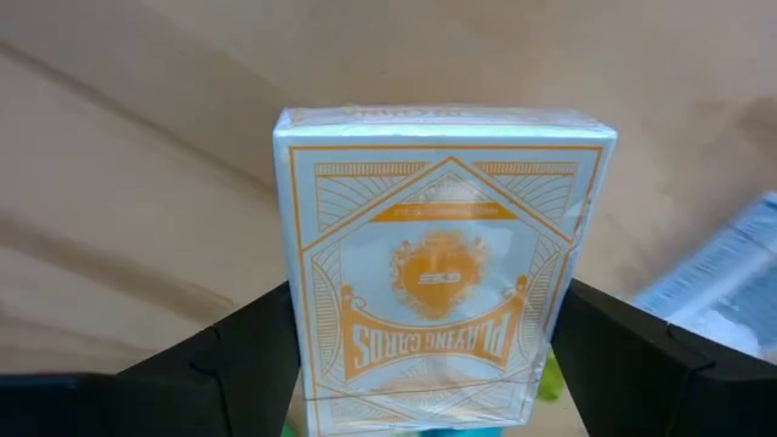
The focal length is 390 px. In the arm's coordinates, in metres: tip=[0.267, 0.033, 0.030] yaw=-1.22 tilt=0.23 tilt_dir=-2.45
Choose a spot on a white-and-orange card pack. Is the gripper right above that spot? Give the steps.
White-and-orange card pack: at (440, 261)
Going straight down, the gripper lands at: (428, 290)
Offset right in the picture ≈ -0.001 m
Offset up in the picture ≈ 0.023 m
Picture right, in the arm's axes = (cos(yaw), sin(yaw)) = (cos(-1.22), sin(-1.22)) = (0.344, -0.939)
Picture up, in the arm's axes = (-sin(yaw), cos(yaw)) = (0.939, 0.344)
Move = offset right * picture right + offset up * picture up = -0.001 * (0.344, -0.939) + 0.023 * (0.939, 0.344) = (0.021, 0.009) m
Goal = tip + move = (0.267, 0.033) + (0.021, 0.009) = (0.288, 0.042) m
Length of the move = sqrt(0.021^2 + 0.009^2) = 0.023 m
Lined up (within 0.02 m)? 0.023 >= 0.02, so no
